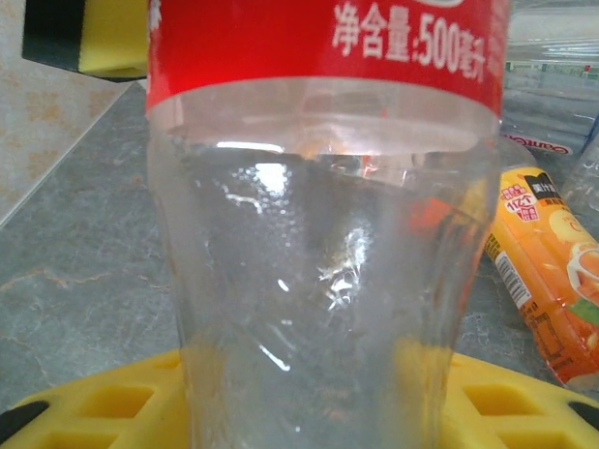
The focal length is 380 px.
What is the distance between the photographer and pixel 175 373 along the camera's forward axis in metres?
0.074

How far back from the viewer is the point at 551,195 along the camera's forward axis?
0.234 meters

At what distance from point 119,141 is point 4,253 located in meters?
0.208

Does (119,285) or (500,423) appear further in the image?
(119,285)

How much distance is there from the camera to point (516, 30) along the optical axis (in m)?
0.321

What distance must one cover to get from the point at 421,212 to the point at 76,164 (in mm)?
597

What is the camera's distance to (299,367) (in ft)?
0.191

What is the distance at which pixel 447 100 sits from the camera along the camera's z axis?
6.2 cm

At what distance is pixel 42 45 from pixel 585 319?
0.254 m

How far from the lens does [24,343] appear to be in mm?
406

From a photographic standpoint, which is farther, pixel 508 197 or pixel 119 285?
pixel 119 285

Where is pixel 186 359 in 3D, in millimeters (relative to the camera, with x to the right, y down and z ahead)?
(-20, 24, 68)

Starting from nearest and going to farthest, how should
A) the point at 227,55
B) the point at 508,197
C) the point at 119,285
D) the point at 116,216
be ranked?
the point at 227,55 < the point at 508,197 < the point at 119,285 < the point at 116,216

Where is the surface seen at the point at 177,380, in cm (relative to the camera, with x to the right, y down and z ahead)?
(-2.3, 2.9, 7.2)

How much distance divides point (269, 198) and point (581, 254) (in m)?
0.221

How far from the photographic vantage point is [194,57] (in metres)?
0.060

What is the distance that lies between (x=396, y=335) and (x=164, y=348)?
0.326m

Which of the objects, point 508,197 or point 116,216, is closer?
point 508,197

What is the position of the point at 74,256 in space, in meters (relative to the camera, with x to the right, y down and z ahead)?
(-0.265, 0.038, 0.447)

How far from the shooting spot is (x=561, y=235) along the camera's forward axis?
21.7cm

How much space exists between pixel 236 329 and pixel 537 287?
21.3 cm

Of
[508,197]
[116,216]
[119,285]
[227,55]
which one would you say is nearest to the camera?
[227,55]

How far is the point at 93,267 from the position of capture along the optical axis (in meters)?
0.427
